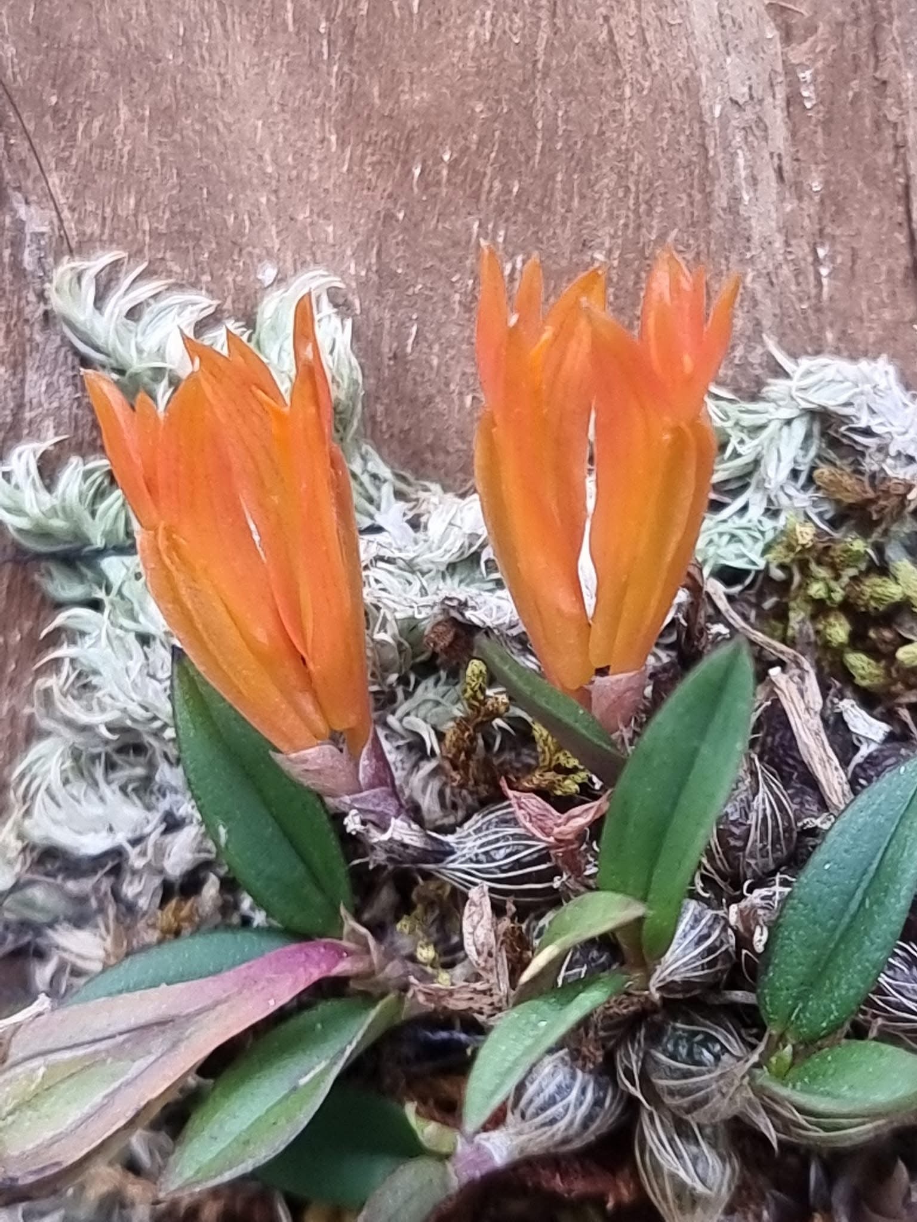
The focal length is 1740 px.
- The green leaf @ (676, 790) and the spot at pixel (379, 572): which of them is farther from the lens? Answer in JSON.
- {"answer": "spot at pixel (379, 572)"}
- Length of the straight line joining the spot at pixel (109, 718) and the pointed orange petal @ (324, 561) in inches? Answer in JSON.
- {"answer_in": 1.4}
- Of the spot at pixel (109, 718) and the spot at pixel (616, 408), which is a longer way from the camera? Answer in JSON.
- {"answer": "spot at pixel (109, 718)"}
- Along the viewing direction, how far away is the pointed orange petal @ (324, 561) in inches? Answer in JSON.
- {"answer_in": 4.4}
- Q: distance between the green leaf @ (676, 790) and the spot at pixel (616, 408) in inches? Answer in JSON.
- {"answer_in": 1.0}
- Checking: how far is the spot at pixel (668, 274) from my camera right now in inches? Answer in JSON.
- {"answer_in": 4.4}
